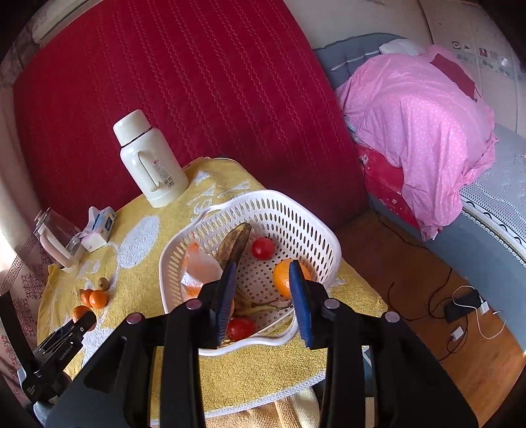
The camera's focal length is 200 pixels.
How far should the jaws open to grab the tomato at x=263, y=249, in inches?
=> About 1.1 in.
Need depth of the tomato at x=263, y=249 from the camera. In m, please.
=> About 0.246 m.
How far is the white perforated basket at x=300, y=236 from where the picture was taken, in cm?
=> About 22.1 cm.
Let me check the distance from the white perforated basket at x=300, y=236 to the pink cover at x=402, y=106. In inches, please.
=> About 33.9 in.
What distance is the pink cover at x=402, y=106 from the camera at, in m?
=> About 0.621 m.
